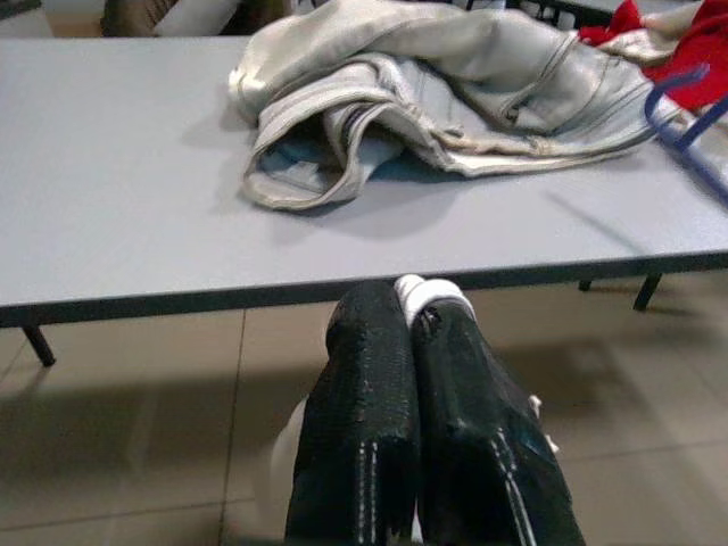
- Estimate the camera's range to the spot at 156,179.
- 0.358 m.
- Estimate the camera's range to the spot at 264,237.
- 0.309 m.
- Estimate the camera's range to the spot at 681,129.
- 0.409 m.
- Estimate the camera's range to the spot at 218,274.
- 0.284 m.
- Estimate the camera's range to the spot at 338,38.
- 0.406 m.
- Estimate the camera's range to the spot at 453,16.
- 0.423 m.
